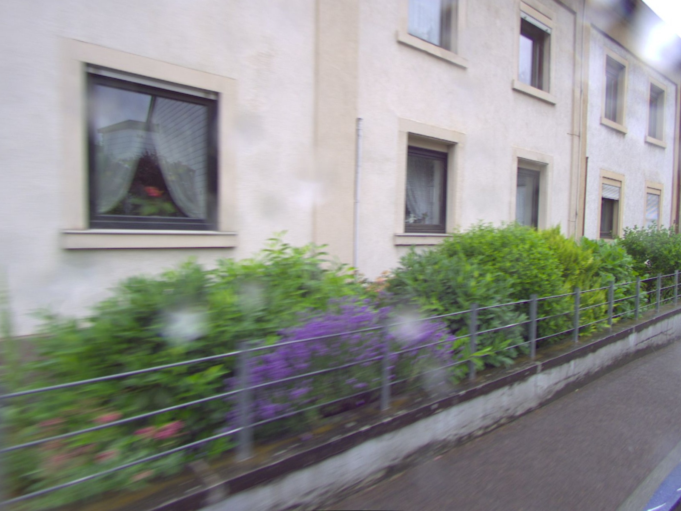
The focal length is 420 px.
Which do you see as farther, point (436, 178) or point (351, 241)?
point (436, 178)

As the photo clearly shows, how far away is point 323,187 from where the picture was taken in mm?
5035

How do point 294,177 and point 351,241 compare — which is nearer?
point 294,177

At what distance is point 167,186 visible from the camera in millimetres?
4179

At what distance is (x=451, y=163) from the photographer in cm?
650

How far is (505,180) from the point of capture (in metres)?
7.20

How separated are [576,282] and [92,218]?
204 inches

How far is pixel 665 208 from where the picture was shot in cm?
1164

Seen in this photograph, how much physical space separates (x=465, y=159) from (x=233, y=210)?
384 cm

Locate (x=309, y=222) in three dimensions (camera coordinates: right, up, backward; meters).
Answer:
(-0.37, 0.37, -4.99)

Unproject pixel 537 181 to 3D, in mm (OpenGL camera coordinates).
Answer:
(3875, 1409, -8158)

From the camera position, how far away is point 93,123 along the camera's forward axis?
13.2 feet

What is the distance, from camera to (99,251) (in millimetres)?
3752

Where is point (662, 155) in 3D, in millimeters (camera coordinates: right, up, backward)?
(8995, 2678, -11447)

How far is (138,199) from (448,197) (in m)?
4.37

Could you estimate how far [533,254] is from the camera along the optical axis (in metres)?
4.25

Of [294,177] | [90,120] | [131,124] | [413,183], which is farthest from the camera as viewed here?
[413,183]

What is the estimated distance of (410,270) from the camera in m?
4.22

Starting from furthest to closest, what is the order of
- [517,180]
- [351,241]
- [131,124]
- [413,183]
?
[517,180] → [413,183] → [351,241] → [131,124]

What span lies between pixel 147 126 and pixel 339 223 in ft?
7.51

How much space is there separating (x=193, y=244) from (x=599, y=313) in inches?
188

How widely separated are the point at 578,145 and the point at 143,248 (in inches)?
328
